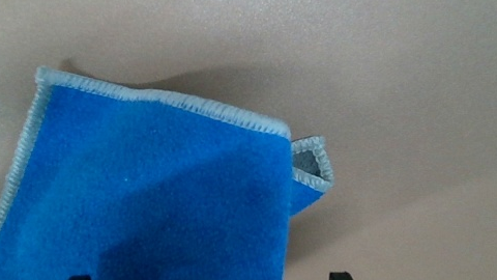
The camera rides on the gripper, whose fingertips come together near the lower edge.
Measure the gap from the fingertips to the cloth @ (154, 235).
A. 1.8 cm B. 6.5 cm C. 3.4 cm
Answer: C.
